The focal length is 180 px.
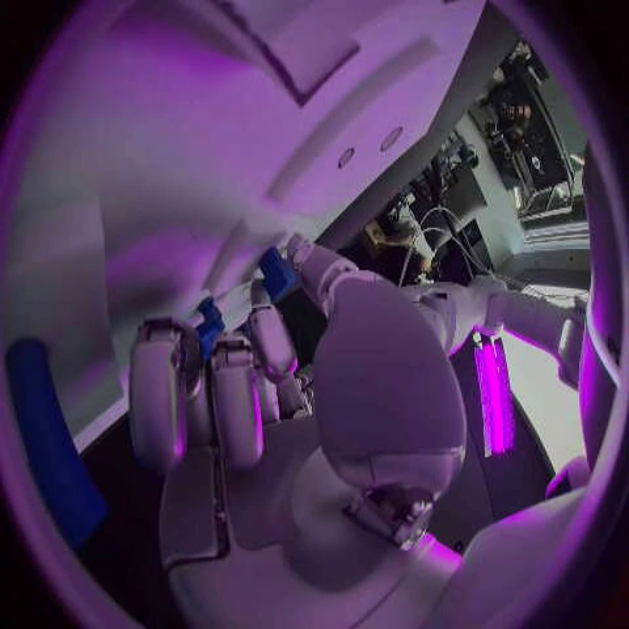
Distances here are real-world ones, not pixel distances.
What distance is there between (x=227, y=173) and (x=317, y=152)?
0.04 meters

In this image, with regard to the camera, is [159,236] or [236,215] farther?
[236,215]

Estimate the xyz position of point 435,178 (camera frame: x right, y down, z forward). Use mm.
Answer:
(468, -403, 485)

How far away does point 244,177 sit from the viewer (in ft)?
0.21

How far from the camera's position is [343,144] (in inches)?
3.05

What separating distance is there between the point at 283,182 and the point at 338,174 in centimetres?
4.7

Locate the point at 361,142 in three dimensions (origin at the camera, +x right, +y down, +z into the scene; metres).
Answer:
(0.031, -0.082, 0.084)

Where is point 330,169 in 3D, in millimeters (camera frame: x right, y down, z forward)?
(13, -70, 93)

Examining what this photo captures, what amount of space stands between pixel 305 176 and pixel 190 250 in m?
0.07

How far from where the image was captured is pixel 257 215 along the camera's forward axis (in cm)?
9.1

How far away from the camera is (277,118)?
49 mm

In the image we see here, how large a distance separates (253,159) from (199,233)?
36 millimetres

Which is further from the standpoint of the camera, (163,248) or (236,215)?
(236,215)

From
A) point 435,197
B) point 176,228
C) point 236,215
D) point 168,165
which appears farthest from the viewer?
point 435,197

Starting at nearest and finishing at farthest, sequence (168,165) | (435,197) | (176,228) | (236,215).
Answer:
(168,165)
(176,228)
(236,215)
(435,197)

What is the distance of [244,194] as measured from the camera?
0.07m

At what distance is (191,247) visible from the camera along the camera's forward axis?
7.1 cm

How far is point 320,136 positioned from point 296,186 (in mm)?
25

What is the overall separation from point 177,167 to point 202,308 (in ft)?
0.35

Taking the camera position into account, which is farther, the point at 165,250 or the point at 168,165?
the point at 165,250

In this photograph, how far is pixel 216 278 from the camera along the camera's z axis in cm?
10.7

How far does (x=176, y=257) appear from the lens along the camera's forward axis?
6.7 centimetres

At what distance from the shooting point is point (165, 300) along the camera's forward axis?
83 mm
